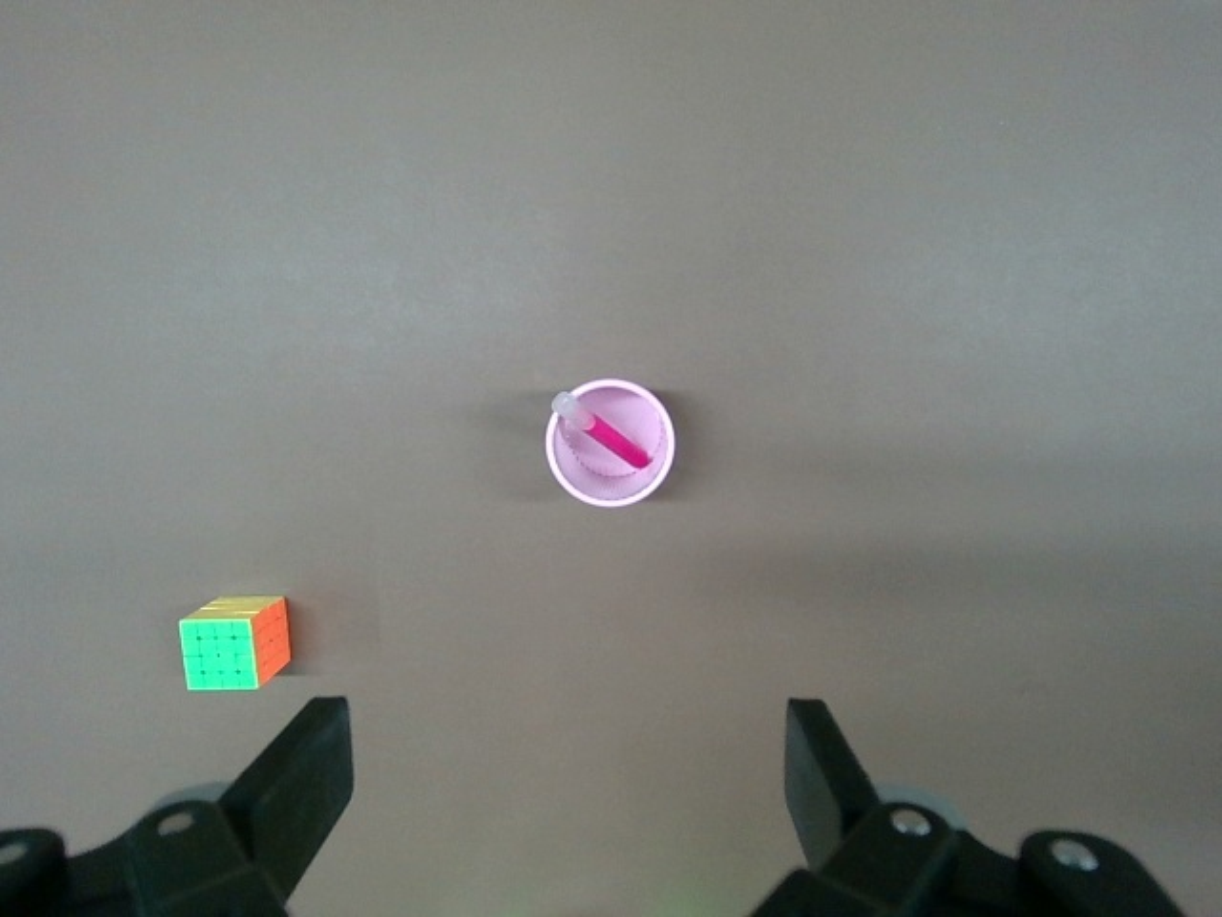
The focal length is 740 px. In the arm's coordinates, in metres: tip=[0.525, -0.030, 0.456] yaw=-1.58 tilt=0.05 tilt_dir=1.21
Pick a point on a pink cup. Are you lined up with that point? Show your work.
Pink cup: at (596, 476)
Spot straight below the gripper: (632, 503)
Offset right in the image ≈ -0.027 m
Offset up in the image ≈ 0.025 m
Image right, in the arm's axes = (cos(yaw), sin(yaw)) = (cos(-1.58), sin(-1.58)) = (-0.009, -1.000)
Image up, in the arm's axes = (-sin(yaw), cos(yaw)) = (1.000, -0.009)
Move = offset right × image right + offset up × image up = -0.027 × (-0.009, -1.000) + 0.025 × (1.000, -0.009) = (0.025, 0.027) m
Target = tip + move = (0.525, -0.030) + (0.025, 0.027) = (0.550, -0.003) m
Distance to move = √(0.025² + 0.027²) = 0.037 m
Lined up (within 0.02 m)? 0.037 ≥ 0.02, so no
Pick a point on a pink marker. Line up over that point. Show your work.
Pink marker: at (566, 405)
Spot straight below the gripper: (632, 503)
Offset right in the image ≈ -0.041 m
Offset up in the image ≈ 0.081 m
Image right, in the arm's axes = (cos(yaw), sin(yaw)) = (cos(-1.58), sin(-1.58)) = (-0.009, -1.000)
Image up, in the arm's axes = (-sin(yaw), cos(yaw)) = (1.000, -0.009)
Move = offset right × image right + offset up × image up = -0.041 × (-0.009, -1.000) + 0.081 × (1.000, -0.009) = (0.081, 0.040) m
Target = tip + move = (0.525, -0.030) + (0.081, 0.040) = (0.606, 0.010) m
Distance to move = √(0.081² + 0.040²) = 0.090 m
Lined up before the move (within 0.02 m)? 0.090 ≥ 0.02, so no
